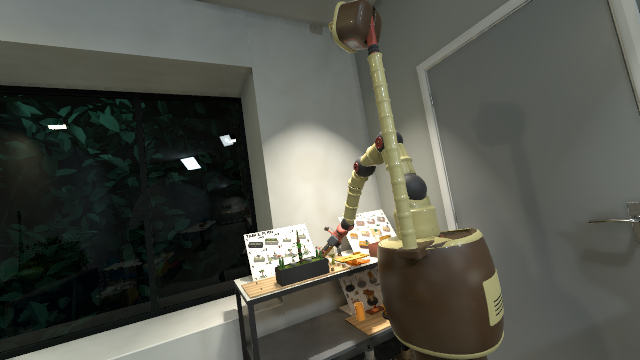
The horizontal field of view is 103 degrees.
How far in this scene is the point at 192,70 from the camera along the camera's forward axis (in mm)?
1775

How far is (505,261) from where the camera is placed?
4.336 ft

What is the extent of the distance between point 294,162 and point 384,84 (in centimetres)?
113.0

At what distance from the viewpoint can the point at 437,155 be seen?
5.273ft

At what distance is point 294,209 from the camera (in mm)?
1821

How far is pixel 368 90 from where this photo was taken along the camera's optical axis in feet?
7.112

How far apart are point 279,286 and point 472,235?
89.5 cm

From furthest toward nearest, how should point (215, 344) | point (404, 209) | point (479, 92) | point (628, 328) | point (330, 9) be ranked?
point (330, 9) > point (215, 344) > point (479, 92) > point (628, 328) > point (404, 209)

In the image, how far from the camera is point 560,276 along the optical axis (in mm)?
1124

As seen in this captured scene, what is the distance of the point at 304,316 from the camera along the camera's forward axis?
173.5 centimetres

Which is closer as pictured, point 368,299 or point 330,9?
point 368,299

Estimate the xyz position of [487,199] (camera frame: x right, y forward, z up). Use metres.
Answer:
(0.908, 1.374, -0.106)

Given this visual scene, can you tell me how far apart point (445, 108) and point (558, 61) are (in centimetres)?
54.0

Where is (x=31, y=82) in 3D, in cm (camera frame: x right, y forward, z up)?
(-186.9, 164.1, 63.2)

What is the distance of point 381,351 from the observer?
1.847m

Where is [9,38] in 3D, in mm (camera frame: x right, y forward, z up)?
(-1589, 1297, 724)

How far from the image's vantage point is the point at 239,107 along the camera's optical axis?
2.270 metres

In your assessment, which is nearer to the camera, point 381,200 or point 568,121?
point 568,121

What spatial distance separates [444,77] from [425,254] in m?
1.211

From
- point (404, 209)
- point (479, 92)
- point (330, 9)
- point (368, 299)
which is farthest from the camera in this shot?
point (330, 9)

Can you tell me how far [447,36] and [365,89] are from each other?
798 millimetres

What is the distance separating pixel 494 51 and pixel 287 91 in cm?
131.0
